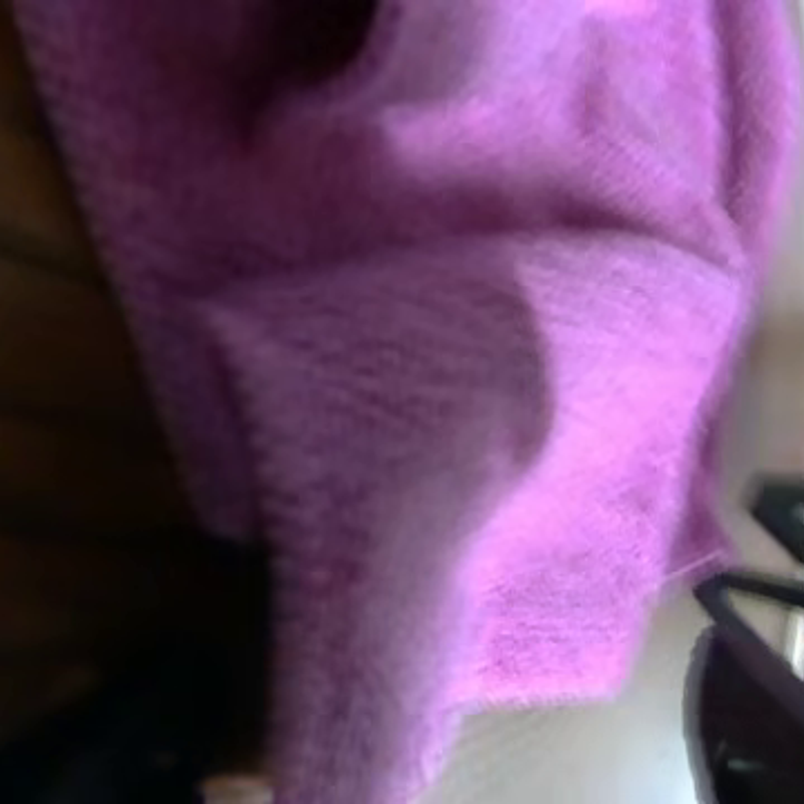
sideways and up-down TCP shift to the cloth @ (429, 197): 0.002 m to the left and 0.048 m up
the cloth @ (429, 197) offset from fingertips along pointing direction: 0.064 m
